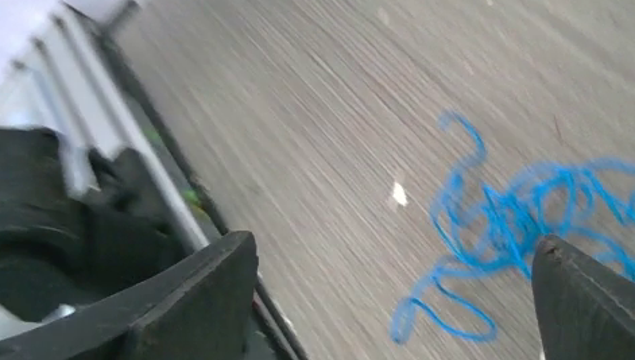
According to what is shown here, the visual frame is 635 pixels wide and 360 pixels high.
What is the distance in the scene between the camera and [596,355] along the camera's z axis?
9.6 cm

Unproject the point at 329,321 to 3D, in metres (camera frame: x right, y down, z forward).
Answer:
(0.008, 0.080, 0.331)

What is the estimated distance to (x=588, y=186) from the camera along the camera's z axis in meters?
0.27

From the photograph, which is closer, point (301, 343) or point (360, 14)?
point (301, 343)

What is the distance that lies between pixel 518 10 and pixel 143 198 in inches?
11.25

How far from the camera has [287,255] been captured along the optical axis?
0.36 metres

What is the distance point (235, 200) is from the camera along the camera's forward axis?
1.310 ft

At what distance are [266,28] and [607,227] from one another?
277mm

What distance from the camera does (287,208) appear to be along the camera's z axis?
372 millimetres

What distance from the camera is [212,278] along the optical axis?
12.1cm

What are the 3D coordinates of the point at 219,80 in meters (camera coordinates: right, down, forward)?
(-0.071, -0.074, 0.444)

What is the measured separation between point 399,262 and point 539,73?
12.8 centimetres

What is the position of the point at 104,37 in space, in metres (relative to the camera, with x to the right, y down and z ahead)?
(-0.196, -0.134, 0.574)

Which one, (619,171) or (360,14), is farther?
(360,14)

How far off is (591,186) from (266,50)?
24.9 cm

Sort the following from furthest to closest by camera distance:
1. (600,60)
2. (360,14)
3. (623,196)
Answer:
(360,14) → (600,60) → (623,196)

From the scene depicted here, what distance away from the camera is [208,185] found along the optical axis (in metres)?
0.42

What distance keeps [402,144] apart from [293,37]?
0.422 ft

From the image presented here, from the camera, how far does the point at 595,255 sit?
25.9cm

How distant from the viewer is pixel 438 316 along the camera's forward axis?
0.29 m

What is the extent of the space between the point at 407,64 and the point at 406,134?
4.6 cm

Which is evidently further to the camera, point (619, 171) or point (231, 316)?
point (619, 171)

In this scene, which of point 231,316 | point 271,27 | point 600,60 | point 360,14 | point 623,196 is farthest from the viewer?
point 271,27
